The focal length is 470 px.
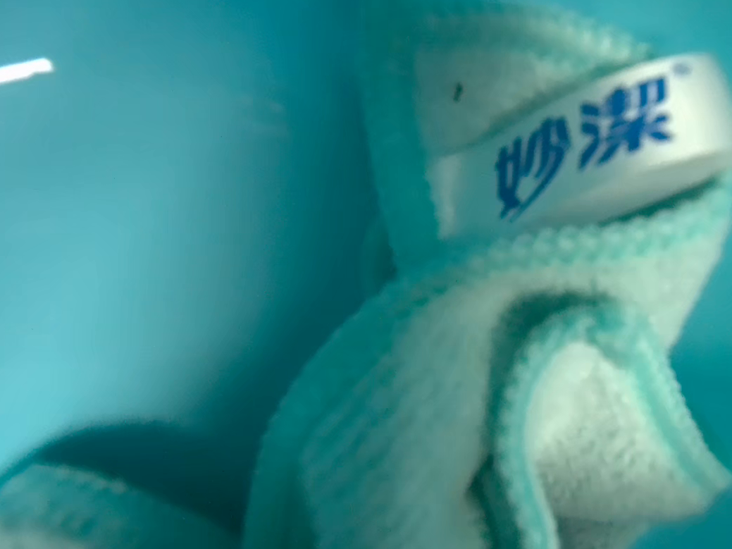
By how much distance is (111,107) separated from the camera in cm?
6.8

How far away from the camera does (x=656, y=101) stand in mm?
59

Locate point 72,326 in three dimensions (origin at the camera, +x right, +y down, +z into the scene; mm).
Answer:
(-40, 7, 76)

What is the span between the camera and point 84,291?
7.4 cm

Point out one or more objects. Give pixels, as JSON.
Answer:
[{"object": "cloth", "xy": [439, 435]}]

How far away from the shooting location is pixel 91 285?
0.244 feet

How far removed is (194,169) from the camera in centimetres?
7.2

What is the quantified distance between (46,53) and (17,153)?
1.2 cm

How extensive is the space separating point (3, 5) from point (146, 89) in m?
0.016

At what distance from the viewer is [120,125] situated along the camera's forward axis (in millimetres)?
69

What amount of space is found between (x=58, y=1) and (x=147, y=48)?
1.0cm

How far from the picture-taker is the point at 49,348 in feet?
0.249

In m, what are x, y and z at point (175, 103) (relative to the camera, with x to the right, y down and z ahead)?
(-0.024, -0.021, 0.068)

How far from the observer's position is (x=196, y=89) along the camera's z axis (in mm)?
68
